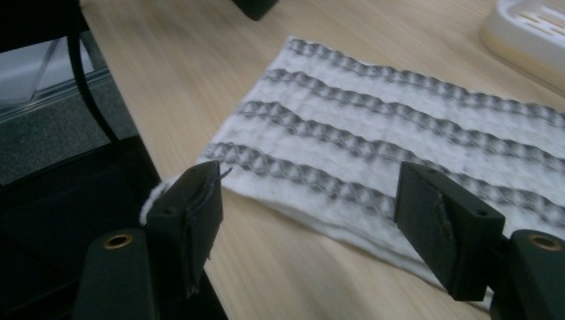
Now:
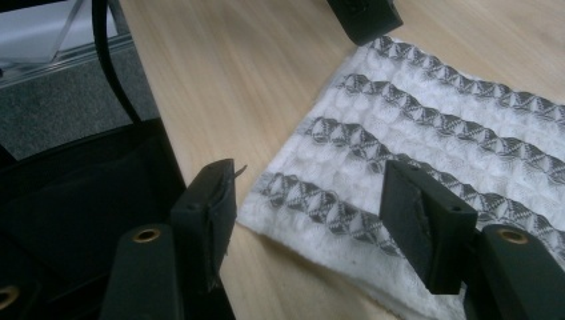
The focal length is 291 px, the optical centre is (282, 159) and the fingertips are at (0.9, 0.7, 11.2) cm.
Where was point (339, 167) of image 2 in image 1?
[262, 132]
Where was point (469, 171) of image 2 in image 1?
[361, 127]
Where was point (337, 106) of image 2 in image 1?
[263, 92]
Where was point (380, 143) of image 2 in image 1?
[294, 114]
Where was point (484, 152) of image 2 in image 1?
[372, 114]
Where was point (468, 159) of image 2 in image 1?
[360, 119]
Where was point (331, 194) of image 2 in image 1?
[257, 150]
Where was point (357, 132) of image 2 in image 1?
[275, 107]
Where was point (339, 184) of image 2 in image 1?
[263, 143]
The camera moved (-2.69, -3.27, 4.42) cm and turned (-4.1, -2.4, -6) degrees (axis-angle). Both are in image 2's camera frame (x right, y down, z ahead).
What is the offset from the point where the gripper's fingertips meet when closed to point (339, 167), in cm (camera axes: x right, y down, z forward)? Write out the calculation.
In image 1: (262, 132)
Lens distortion: small
With the camera's turn undone = (262, 132) rotated by (4.1, 2.4, 6) degrees = (278, 110)
Disparity in x = 278 − 339 = -61 px
Pixels from centre = 278 − 282 = -4 px
Depth = (focal length × move right − pixels from centre × move ahead) ÷ disparity = (291 × (-2.69) − (-4) × 4.42) ÷ (-61) = (-782.79 − (-17.68)) ÷ (-61) = -765.11 ÷ (-61) = 12.5 cm
Right of the camera = (x − centre x) × depth ÷ focal length = (339 − 282) × 12.5 ÷ 291 = 2.4 cm
Down from the camera = (y − centre y) × depth ÷ focal length = (167 − 159) × 12.5 ÷ 291 = 0.3 cm
From the fingertips = (right, down, depth) − fingertips = (2.4, 0.3, 12.5) − (0.9, 0.7, 11.2) = (1.5, -0.4, 1.3) cm
Would closing now pinch that exact spot? maybe
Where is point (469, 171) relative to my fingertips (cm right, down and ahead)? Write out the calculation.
In image 1: (361, 127)
Lens distortion: small
With the camera's turn undone = (361, 127) rotated by (4.1, 2.4, 6) degrees = (379, 115)
Disparity in x = 379 − 469 = -90 px
Pixels from centre = 379 − 282 = 97 px
Depth = (focal length × move right − pixels from centre × move ahead) ÷ disparity = (291 × (-2.69) − 97 × 4.42) ÷ (-90) = (-782.79 − 428.74) ÷ (-90) = -1211.53 ÷ (-90) = 13.5 cm
Right of the camera = (x − centre x) × depth ÷ focal length = (469 − 282) × 13.5 ÷ 291 = 8.7 cm
Down from the camera = (y − centre y) × depth ÷ focal length = (171 − 159) × 13.5 ÷ 291 = 0.6 cm
From the fingertips = (right, down, depth) − fingertips = (8.7, 0.6, 13.5) − (0.9, 0.7, 11.2) = (7.8, -0.1, 2.3) cm
Would closing now pinch that exact spot? no
